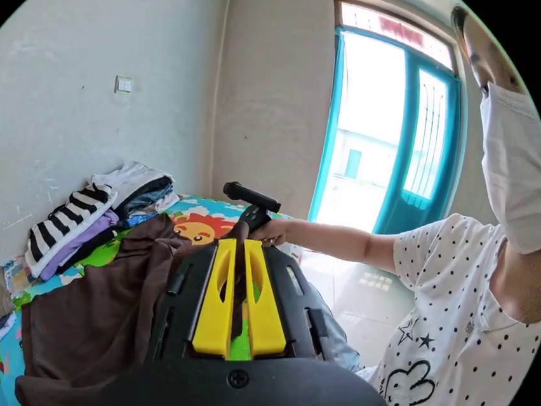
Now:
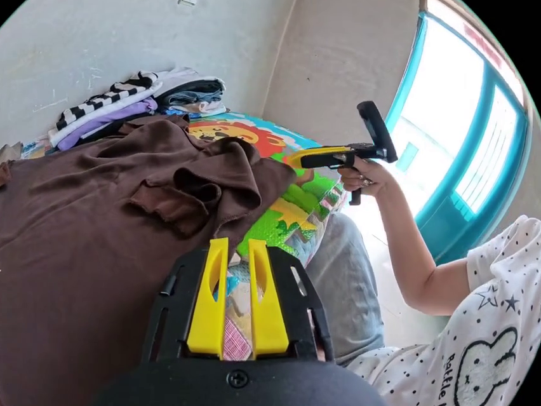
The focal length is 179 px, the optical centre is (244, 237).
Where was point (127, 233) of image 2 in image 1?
hidden
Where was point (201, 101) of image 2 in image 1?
[156, 202]
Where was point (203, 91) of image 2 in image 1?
[155, 190]
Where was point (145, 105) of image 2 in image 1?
[107, 221]
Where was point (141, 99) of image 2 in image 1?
[102, 214]
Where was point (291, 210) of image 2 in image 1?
hidden
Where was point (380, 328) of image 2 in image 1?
[357, 358]
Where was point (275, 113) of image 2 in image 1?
[221, 177]
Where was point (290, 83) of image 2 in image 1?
[229, 146]
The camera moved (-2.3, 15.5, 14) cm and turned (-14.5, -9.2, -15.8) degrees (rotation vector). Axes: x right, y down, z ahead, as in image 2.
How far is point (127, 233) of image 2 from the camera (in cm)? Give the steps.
In image 1: hidden, so can't triangulate
Depth ≈ 23.5 cm
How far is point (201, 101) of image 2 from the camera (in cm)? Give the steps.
In image 1: (156, 202)
Lens distortion: too large to triangulate
Depth ≈ 73.0 cm
